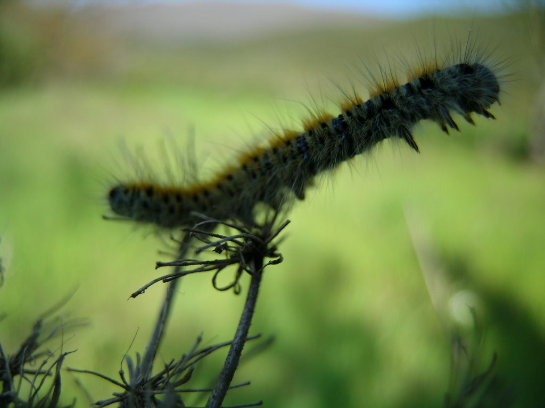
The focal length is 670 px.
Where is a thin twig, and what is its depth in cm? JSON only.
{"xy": [162, 315], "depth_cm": 6.7}
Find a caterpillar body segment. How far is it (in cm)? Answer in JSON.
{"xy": [318, 146], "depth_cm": 7.5}
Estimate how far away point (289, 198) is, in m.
0.082
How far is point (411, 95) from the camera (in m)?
0.071
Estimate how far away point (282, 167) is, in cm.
8.0
